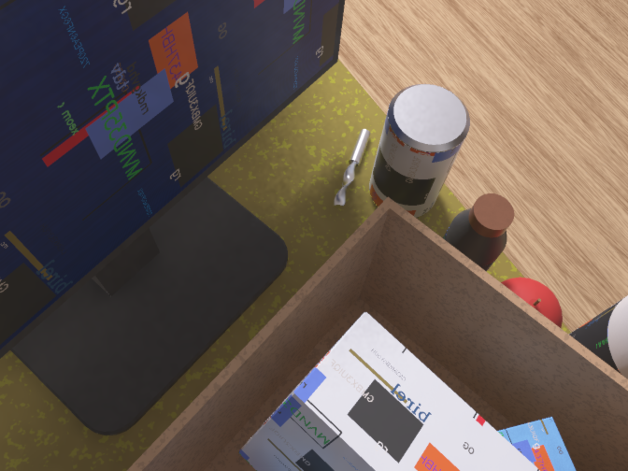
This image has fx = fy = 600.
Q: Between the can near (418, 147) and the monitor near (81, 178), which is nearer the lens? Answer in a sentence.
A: Comparing how far the monitor near (81, 178) and the can near (418, 147) are from the camera, the nearer is the monitor.
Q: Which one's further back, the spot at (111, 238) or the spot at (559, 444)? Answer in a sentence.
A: Of the pair the spot at (111, 238) and the spot at (559, 444), the one farther out is the spot at (111, 238).
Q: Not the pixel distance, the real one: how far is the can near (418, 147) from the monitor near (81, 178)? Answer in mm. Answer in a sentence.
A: The can near (418, 147) and the monitor near (81, 178) sit about 242 mm from each other.
